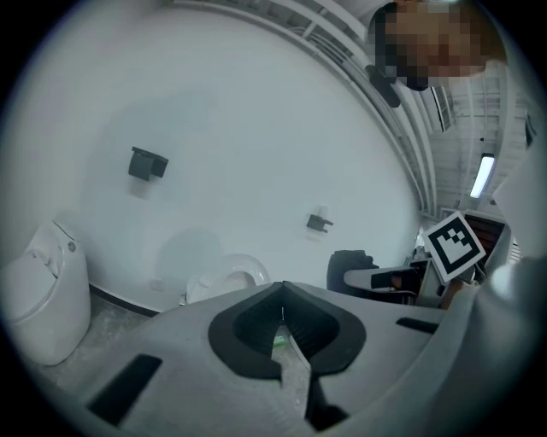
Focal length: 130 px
- Guess how far the point at column 381, row 235 is from the lens. [meters]
- 1.539 m
- From the point at column 254, row 105, how far is the point at column 295, row 232? [meters]
- 0.890 m
- Say whether the point at column 308, row 185 is located less than 0.4 m from the camera that shot this.
- no
- Looking at this photo, what's the depth of the point at column 295, row 232? [meters]
- 0.920 m
